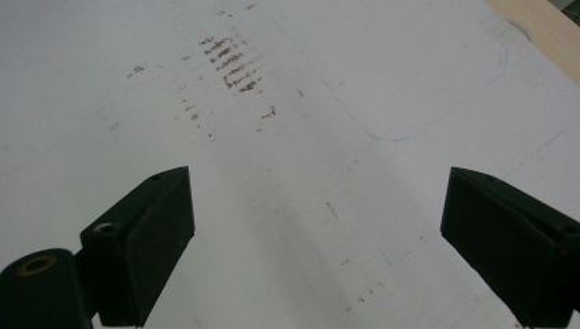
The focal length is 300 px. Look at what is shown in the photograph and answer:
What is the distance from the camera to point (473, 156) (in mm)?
249

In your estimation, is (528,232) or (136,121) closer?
(528,232)

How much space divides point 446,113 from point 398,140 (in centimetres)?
5.4

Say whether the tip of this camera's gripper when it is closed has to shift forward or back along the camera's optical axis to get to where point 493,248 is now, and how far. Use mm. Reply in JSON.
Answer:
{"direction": "back", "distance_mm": 35}

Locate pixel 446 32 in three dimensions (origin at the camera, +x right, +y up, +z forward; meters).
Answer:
(0.157, 0.131, 0.295)

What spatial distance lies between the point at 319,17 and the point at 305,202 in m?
0.19

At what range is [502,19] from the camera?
0.30 metres

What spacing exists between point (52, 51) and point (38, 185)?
131 millimetres

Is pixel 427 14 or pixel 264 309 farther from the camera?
pixel 427 14

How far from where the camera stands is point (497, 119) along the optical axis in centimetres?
26.2

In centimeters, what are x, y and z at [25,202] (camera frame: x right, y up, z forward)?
(-20.3, -2.9, 22.7)

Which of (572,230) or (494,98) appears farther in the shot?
(494,98)

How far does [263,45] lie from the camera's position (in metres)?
0.28

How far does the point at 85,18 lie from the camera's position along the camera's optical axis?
0.29 metres

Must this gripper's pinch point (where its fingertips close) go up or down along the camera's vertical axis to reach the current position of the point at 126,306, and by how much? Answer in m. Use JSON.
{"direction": "down", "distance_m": 0.025}

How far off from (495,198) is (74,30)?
35.8 cm

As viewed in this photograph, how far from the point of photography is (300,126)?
0.25m

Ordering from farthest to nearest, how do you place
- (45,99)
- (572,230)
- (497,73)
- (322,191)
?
1. (497,73)
2. (45,99)
3. (322,191)
4. (572,230)

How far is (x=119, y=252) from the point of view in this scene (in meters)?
0.06

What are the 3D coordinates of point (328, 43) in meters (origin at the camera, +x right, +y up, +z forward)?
(0.038, 0.116, 0.286)

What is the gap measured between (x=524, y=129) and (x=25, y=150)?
423mm

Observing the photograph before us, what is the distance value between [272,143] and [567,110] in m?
0.27

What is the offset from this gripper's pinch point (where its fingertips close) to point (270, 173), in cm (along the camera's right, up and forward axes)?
(-2.4, -0.1, 12.7)

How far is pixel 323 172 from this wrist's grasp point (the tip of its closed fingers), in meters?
0.13

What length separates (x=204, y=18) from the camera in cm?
29.2

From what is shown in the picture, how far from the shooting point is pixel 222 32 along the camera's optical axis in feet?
0.94

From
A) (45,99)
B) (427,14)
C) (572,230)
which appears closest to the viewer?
(572,230)
